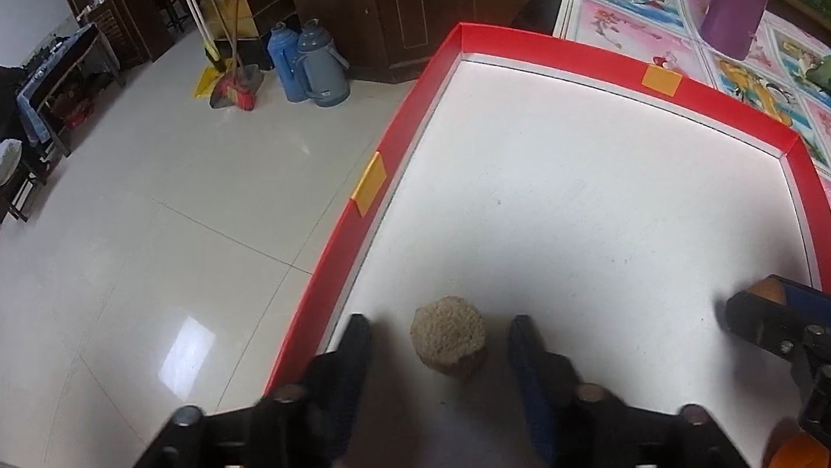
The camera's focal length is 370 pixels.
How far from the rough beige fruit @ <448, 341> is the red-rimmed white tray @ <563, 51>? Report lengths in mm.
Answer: 180 millimetres
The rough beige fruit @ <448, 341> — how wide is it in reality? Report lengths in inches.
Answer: 1 inch
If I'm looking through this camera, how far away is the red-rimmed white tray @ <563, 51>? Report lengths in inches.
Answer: 8 inches
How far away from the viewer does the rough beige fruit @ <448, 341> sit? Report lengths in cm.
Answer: 11 centimetres
